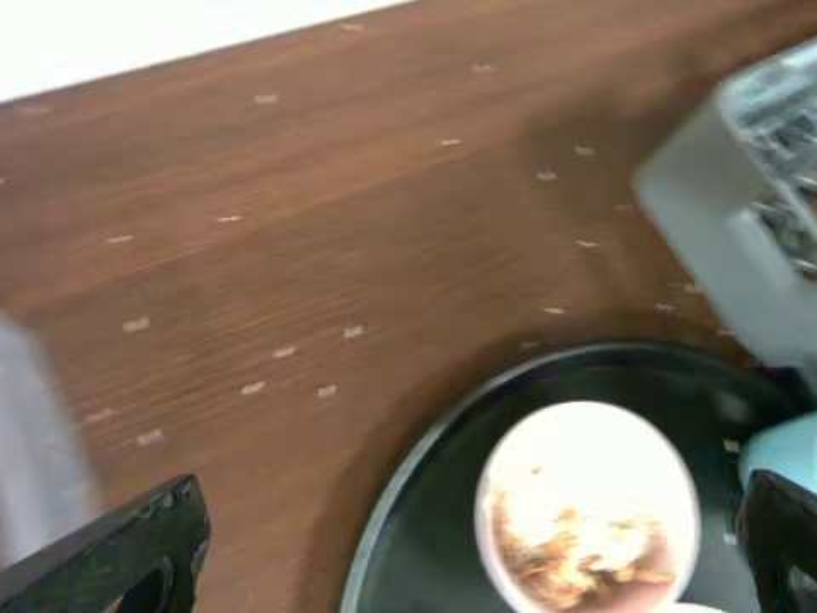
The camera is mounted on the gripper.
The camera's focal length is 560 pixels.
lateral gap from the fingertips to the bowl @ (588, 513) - right by 64 millimeters
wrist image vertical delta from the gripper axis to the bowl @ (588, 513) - down by 173 millimeters
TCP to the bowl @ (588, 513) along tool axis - 161 millimeters
